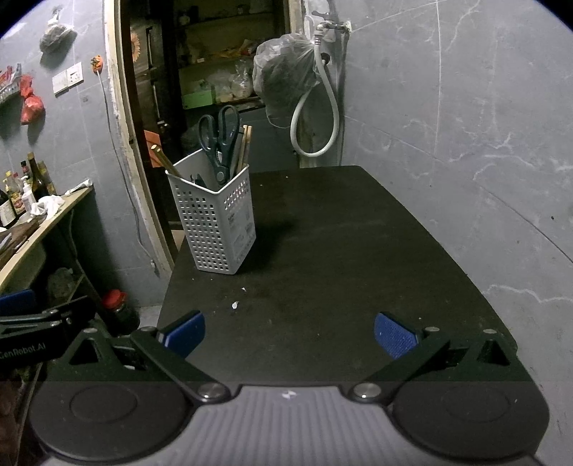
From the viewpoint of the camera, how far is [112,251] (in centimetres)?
113.1

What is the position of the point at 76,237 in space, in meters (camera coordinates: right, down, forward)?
(-1.082, -0.076, 1.032)

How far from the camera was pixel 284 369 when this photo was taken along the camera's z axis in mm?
282

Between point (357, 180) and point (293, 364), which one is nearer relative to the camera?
point (293, 364)

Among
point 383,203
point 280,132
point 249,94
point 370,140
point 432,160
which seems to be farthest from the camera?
point 249,94

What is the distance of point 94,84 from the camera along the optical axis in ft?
2.25

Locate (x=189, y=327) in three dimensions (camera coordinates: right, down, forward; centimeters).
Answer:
(-4.6, 3.4, 11.2)

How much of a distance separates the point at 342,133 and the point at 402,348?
95.1 centimetres

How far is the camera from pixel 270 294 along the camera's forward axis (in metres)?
0.38

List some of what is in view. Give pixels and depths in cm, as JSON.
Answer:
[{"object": "basket", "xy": [215, 218], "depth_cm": 36.0}]

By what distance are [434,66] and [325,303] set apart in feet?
1.44

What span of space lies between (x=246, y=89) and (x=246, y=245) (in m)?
1.77

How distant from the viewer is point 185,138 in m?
1.76

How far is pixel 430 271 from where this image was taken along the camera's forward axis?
391 mm

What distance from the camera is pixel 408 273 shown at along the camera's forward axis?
39.0 centimetres

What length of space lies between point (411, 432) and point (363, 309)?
0.32 meters

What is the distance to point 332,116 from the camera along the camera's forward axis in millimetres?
865

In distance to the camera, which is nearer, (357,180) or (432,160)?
(432,160)
